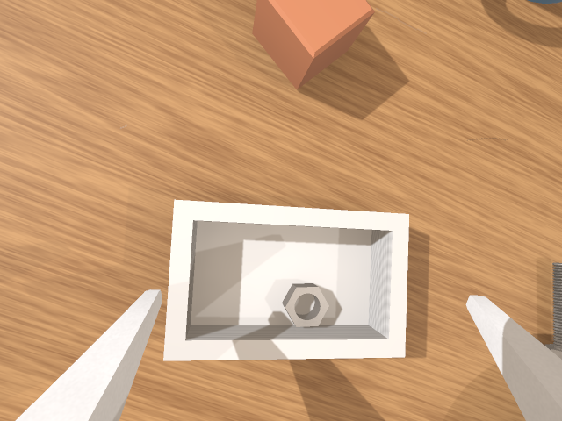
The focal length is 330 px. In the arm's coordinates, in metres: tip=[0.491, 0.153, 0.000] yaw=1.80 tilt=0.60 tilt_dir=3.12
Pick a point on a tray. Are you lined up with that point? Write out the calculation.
Tray: pixel (266, 271)
Spot straight below the gripper: (285, 273)
Gap right in the picture ≈ -0.008 m
Gap up in the picture ≈ 0.001 m
Picture right, in the arm's axes = (cos(yaw), sin(yaw)) = (cos(1.80), sin(1.80)) = (-0.227, 0.974)
Picture up, in the arm's axes = (-sin(yaw), cos(yaw)) = (-0.974, -0.227)
Move = gap right * picture right + gap up * picture up = -0.008 * (-0.227, 0.974) + 0.001 * (-0.974, -0.227) = (0.001, -0.008) m
New position = tip + move = (0.491, 0.153) + (0.001, -0.008) = (0.492, 0.145) m
Distance to move = sqrt(0.001^2 + (-0.008)^2) = 0.008 m
Lined up (within 0.02 m)? 0.008 < 0.02, so yes
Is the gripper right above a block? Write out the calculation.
Block: pixel (308, 32)
Spot straight below the gripper: (285, 273)
Gap right in the picture ≈ 0.002 m
Gap up in the picture ≈ 0.090 m
Picture right, in the arm's axes = (cos(yaw), sin(yaw)) = (cos(1.80), sin(1.80)) = (-0.227, 0.974)
Picture up, in the arm's axes = (-sin(yaw), cos(yaw)) = (-0.974, -0.227)
Move = gap right * picture right + gap up * picture up = 0.002 * (-0.227, 0.974) + 0.090 * (-0.974, -0.227) = (-0.088, -0.018) m
New position = tip + move = (0.491, 0.153) + (-0.088, -0.018) = (0.403, 0.135) m
Distance to move = sqrt((-0.088)^2 + (-0.018)^2) = 0.090 m
Lined up (within 0.02 m)? 0.090 >= 0.02, so no
